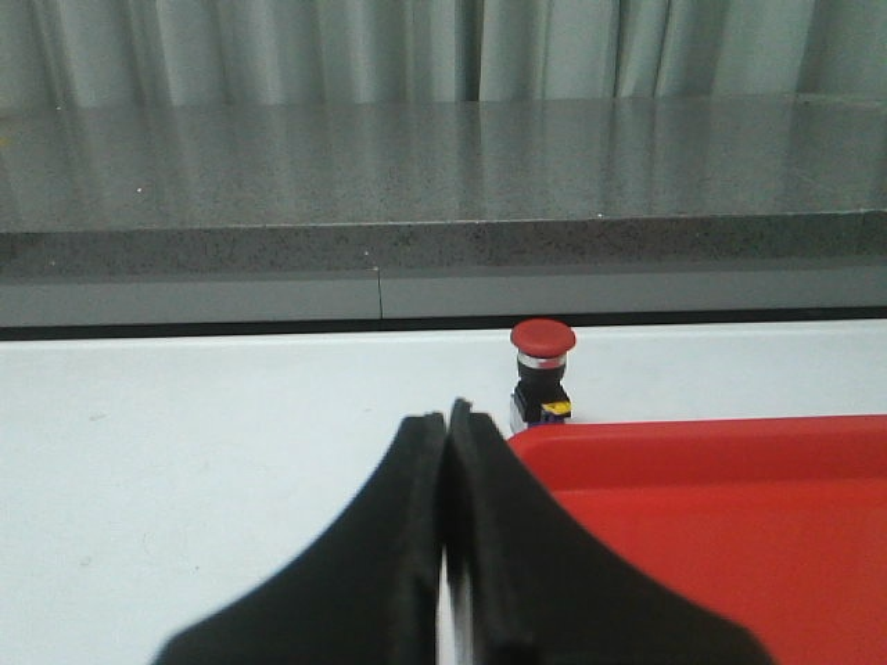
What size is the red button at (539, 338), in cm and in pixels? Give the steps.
Actual size: about 3.7 cm
Opposite edges: (510, 338), (575, 338)
Apparent size = 575 - 510 = 65 px
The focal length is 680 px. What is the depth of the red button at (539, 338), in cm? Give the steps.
Distance = focal length * actual size / apparent size = 680 * 3.7 / 65 = 38.7 cm
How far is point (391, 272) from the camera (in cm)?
54.4
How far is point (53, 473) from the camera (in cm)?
40.9
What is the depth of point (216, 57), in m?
1.056
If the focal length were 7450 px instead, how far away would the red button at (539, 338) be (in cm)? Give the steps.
Distance = focal length * actual size / apparent size = 7450 * 3.7 / 65 = 424.1 cm
